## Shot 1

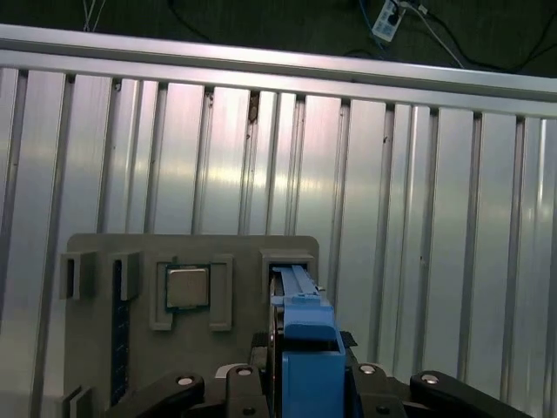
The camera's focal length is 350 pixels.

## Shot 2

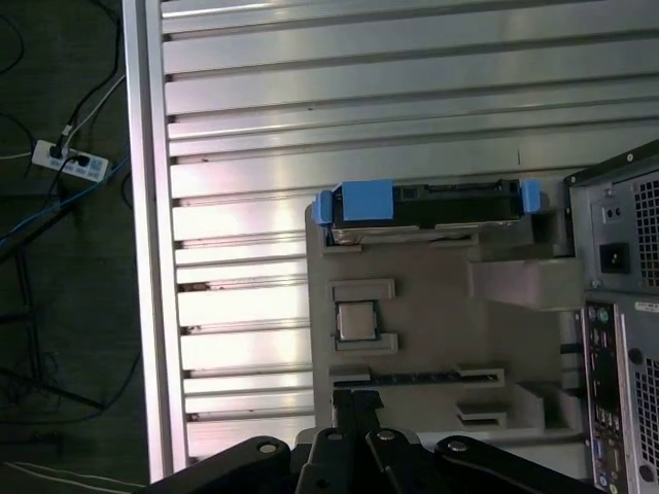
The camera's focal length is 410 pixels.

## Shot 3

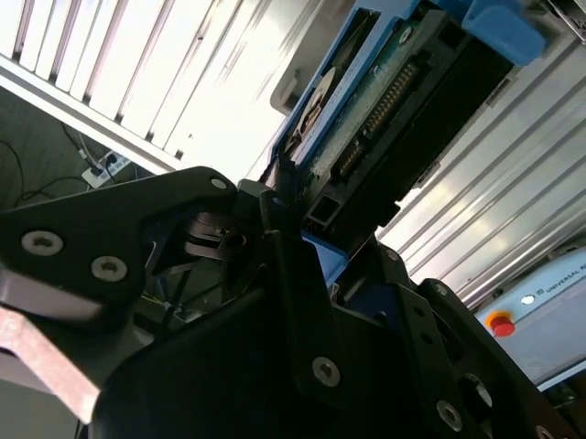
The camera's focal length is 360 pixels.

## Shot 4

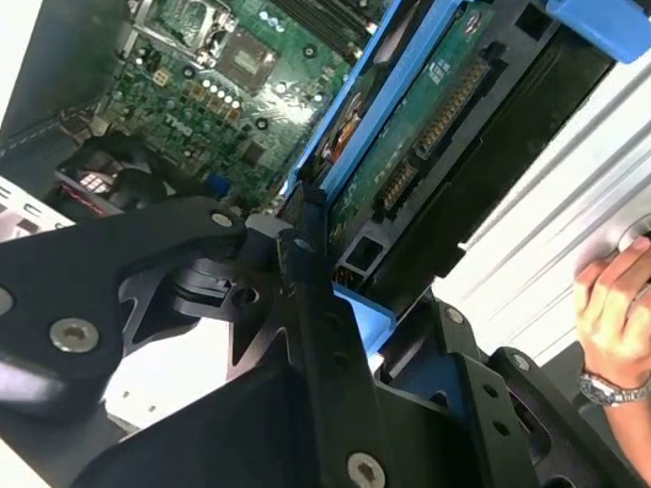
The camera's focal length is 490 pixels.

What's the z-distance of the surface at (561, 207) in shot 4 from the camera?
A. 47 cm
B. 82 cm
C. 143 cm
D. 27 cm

A

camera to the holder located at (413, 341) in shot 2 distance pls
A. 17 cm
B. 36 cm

B

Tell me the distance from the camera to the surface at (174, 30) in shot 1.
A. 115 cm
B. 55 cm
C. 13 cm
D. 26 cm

A

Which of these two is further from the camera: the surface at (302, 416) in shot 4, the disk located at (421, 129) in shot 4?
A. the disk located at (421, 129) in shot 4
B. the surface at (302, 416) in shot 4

A

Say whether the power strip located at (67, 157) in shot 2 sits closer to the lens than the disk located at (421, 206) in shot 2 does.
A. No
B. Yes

A

